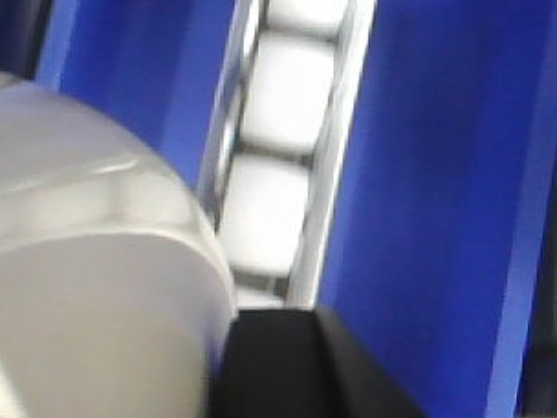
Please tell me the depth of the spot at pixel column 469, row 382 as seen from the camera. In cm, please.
~66.9 cm
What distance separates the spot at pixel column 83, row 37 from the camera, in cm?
~69.9 cm
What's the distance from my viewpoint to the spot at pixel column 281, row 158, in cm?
~26.2 cm
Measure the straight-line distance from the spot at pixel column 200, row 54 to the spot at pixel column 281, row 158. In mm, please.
~512 mm
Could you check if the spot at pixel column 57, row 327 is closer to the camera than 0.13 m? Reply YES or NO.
YES
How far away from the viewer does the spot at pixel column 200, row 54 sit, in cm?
~75.6 cm
